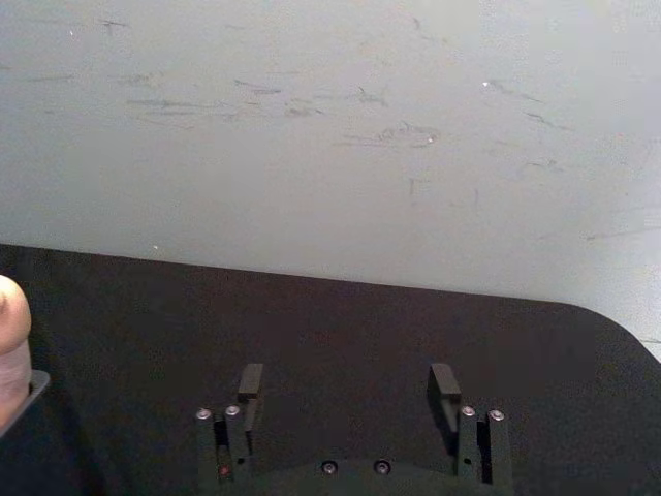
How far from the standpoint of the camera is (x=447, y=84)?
0.338 m

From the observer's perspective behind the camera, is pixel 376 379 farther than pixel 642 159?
No

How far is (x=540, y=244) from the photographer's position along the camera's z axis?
40.4 cm

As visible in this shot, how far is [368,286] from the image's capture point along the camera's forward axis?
0.411 m

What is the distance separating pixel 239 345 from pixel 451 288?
0.232 meters

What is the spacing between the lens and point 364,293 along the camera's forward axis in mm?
400

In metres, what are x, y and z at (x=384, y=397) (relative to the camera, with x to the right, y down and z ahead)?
(0.041, 0.108, 0.294)

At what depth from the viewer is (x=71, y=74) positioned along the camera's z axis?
346 millimetres

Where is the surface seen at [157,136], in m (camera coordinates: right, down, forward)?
(-0.155, -0.102, 0.368)

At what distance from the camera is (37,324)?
31.8cm

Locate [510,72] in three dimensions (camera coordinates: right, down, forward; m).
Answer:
(0.150, -0.144, 0.332)

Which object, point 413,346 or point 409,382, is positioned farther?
point 413,346

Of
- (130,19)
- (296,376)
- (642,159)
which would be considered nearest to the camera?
(296,376)

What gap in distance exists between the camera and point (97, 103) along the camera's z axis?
35.7 cm

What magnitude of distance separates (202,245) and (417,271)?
0.734ft

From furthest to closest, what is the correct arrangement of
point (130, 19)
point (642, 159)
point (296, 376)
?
point (642, 159), point (130, 19), point (296, 376)

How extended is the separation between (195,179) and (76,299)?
5.82 inches

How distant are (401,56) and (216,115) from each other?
0.541 ft

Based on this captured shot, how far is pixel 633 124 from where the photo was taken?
0.347 meters

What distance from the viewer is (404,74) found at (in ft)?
1.101

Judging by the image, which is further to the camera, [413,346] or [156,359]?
[413,346]

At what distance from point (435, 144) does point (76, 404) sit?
0.339 metres

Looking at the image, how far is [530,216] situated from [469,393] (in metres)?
0.187
